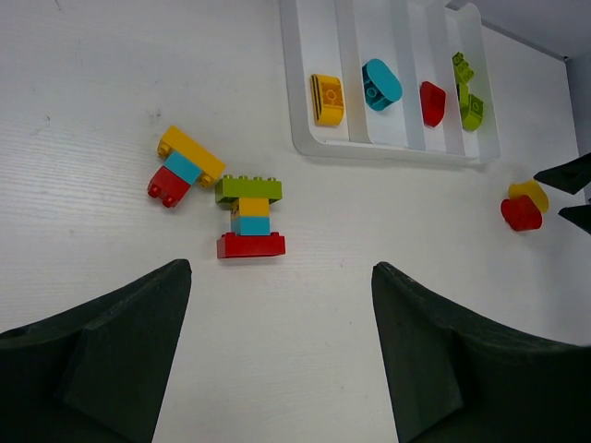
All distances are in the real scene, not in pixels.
line length point <480, 230> to point <433, 242>: 10.6 centimeters
line length point <560, 80> to point <17, 427>: 96.6 centimeters
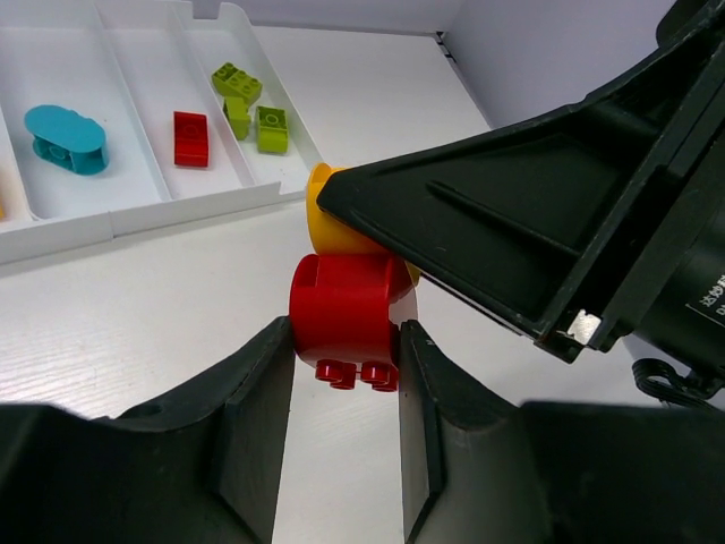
line length point <91, 481> to point <318, 464>: 34.0 centimeters
line length point <180, 211> to point <479, 444>: 39.5 centimeters
